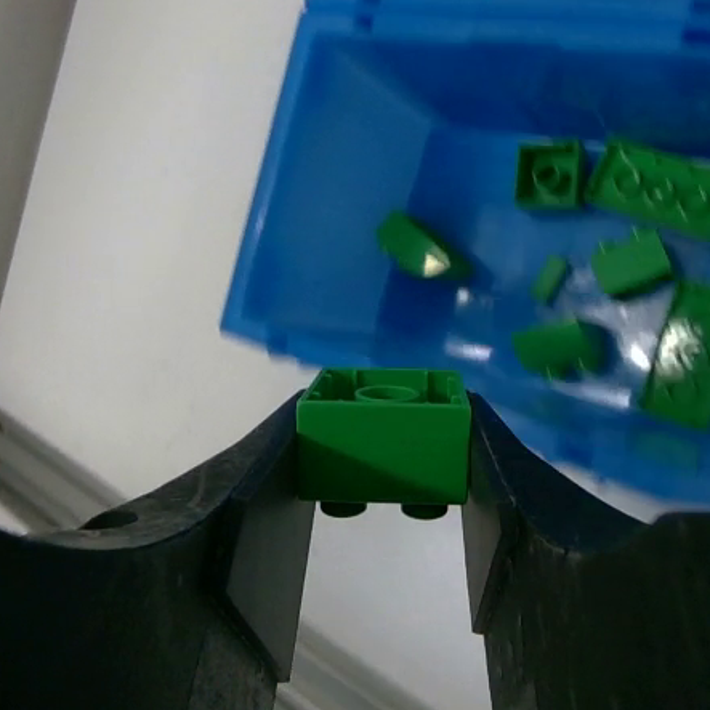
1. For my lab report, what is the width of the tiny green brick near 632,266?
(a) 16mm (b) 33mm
(b) 33mm
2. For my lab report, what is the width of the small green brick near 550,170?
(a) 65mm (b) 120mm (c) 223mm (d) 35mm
(d) 35mm
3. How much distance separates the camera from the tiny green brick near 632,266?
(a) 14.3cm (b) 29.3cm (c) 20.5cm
(b) 29.3cm
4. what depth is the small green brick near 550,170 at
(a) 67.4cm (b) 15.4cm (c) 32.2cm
(c) 32.2cm
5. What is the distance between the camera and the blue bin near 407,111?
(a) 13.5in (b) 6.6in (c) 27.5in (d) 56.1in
(a) 13.5in
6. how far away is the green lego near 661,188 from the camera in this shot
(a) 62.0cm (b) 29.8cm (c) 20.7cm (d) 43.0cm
(b) 29.8cm
